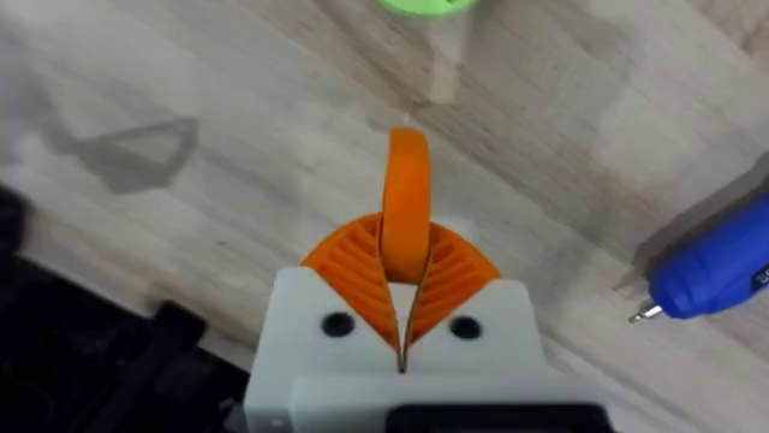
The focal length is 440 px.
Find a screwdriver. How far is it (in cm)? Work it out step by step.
Location: (711, 276)
Edge pixels: (689, 243), (729, 307)
Size in the image = √((729 − 689)² + (307 − 243)²) = 75 px
Actual size ≈ 4.5 cm
Distance from the camera = focal length × actual size / size in the image = 440 × 4.5 / 75 = 26.4 cm
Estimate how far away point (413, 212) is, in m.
0.179
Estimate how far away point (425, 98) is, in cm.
26.7
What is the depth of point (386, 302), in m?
0.161
